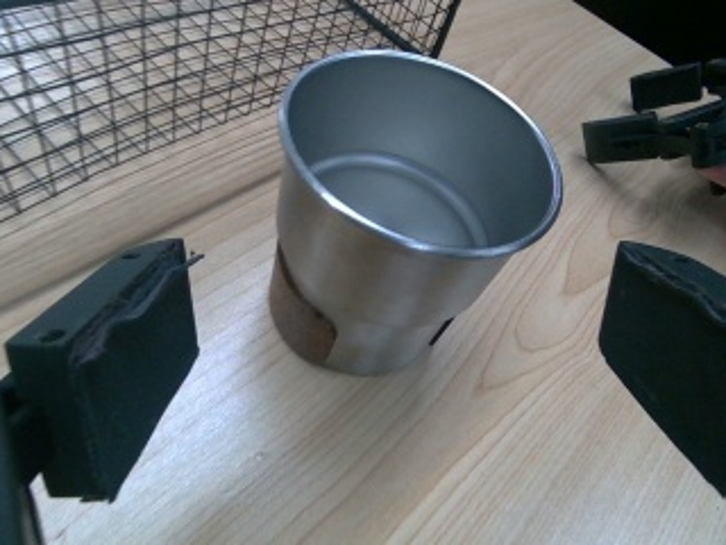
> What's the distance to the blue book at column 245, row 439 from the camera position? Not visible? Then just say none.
none
> Where in the image do you see a steel cup, and how far from the camera (in centimeters)? Not visible? Then just say none.
column 414, row 205, 18.6 centimetres
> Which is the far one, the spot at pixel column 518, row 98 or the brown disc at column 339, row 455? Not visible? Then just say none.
none
> Please estimate how far the spot at pixel column 652, row 194 lies from the spot at pixel column 706, row 105.
The straight-line distance between the spot at pixel column 652, row 194 and the spot at pixel column 706, row 105 is 5.8 centimetres.
> How much distance separates the camera from the spot at pixel column 466, row 250?
The spot at pixel column 466, row 250 is at a depth of 11.0 centimetres.
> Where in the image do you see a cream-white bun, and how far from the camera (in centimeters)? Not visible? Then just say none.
none
